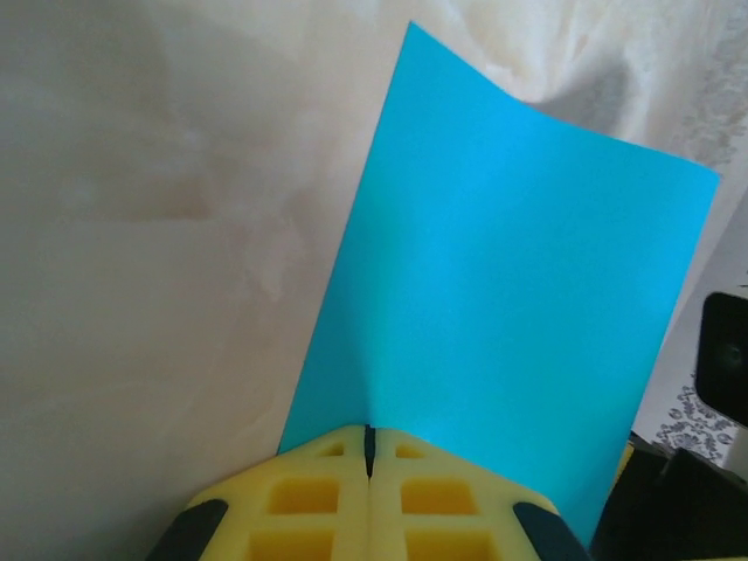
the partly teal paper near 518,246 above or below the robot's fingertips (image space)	Above
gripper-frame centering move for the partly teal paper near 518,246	Right: 30 mm, up: 38 mm
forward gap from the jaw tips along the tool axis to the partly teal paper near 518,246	18 mm
